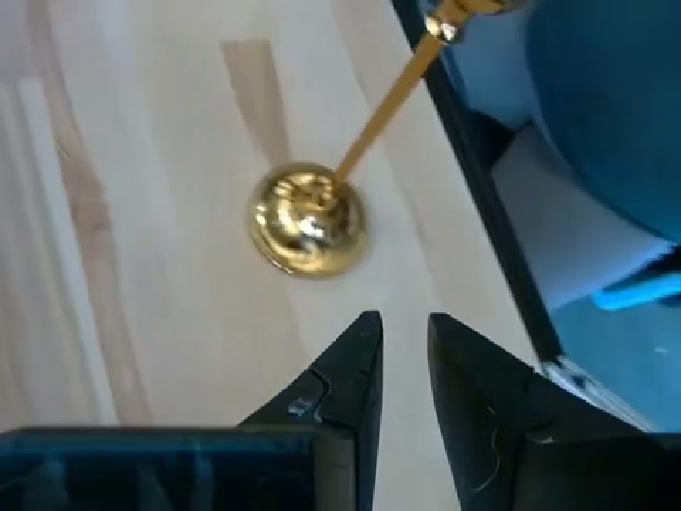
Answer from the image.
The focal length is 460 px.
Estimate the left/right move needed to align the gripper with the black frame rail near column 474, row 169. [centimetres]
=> 6.7 centimetres to the right
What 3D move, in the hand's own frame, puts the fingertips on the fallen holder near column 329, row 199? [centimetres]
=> 2.8 centimetres to the left / 0.0 centimetres up / 15.6 centimetres forward
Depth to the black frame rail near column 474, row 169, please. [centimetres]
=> 31.9 centimetres
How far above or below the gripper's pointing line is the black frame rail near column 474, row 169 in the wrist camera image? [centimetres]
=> 0.6 centimetres up
